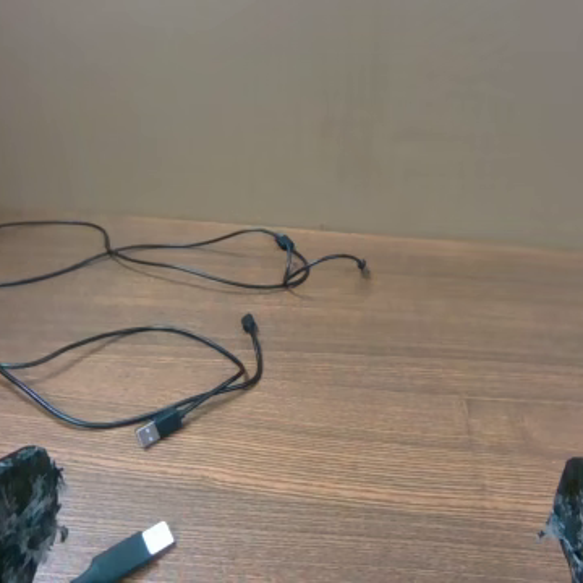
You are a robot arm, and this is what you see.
Seen from the wrist camera, the silvery plug at (144, 543) sits off the gripper axis vertically, at 0.156m down.
In the pointing direction, the distance still to close between the jaws and the silvery plug at (144, 543) is 0.109m.
Measured sideways from the fingers, the position of the silvery plug at (144, 543) is 0.084m left.
